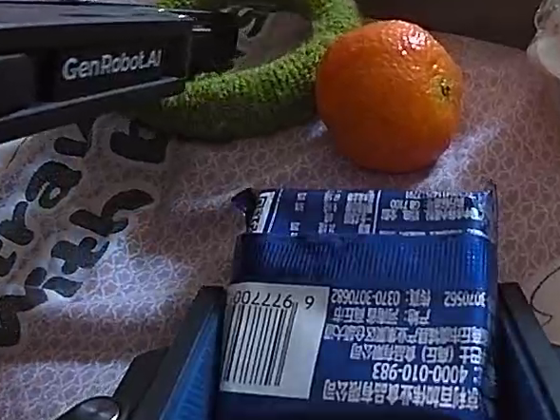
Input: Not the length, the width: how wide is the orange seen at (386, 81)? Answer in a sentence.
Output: It measures about 4 centimeters.
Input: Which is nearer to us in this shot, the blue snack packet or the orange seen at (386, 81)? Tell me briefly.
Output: The blue snack packet.
